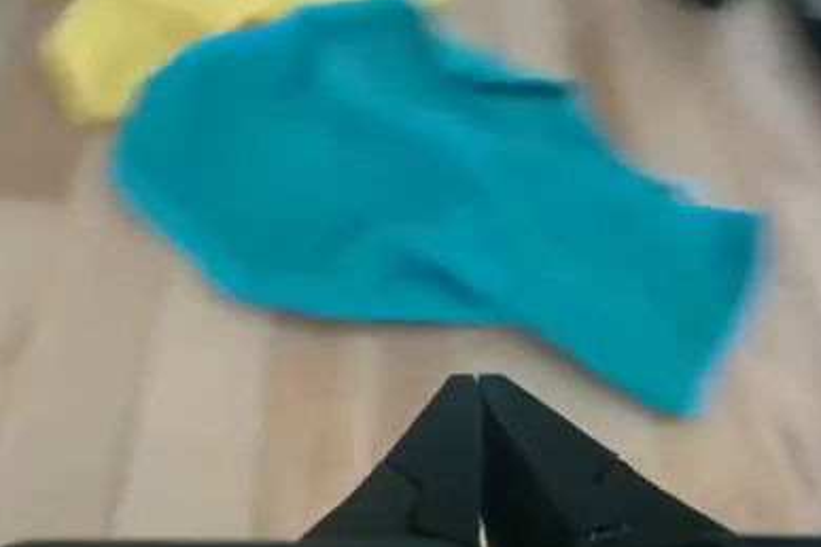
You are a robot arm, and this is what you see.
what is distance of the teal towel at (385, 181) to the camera About 32.6 cm
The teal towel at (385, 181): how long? About 33.1 cm
